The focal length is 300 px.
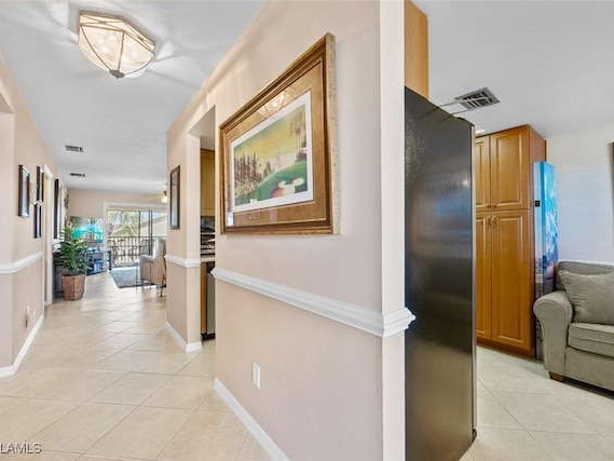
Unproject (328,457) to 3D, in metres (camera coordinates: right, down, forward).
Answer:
(0.09, 0.92, 1.21)

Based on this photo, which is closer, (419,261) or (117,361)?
(419,261)

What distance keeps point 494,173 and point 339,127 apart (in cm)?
263

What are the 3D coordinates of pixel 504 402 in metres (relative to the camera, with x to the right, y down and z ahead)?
(1.39, 1.21, 2.08)

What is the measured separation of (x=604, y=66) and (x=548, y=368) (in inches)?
87.8

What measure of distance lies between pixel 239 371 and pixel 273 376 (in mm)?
464

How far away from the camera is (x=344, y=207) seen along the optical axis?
1.11 metres

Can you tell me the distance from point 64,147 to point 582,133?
6.28 meters

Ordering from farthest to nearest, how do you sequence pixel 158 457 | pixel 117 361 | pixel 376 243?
pixel 117 361 > pixel 158 457 > pixel 376 243

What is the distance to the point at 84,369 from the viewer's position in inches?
101

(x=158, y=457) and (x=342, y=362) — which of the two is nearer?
(x=342, y=362)

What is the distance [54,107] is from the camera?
2.86m

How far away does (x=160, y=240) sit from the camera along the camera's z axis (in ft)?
18.2

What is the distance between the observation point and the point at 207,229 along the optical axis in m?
3.60

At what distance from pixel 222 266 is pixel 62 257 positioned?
4572 millimetres

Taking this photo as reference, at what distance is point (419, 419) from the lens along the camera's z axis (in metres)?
1.21

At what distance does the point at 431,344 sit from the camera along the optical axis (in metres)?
1.29

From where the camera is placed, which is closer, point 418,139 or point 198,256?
point 418,139

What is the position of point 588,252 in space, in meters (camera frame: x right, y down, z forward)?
(2.83, 0.22, 2.94)

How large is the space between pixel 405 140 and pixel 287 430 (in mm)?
1439

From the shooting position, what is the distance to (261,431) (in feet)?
5.47

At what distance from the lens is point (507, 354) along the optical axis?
9.46 ft

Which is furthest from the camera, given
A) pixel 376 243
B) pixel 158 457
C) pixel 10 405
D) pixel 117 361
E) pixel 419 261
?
pixel 117 361
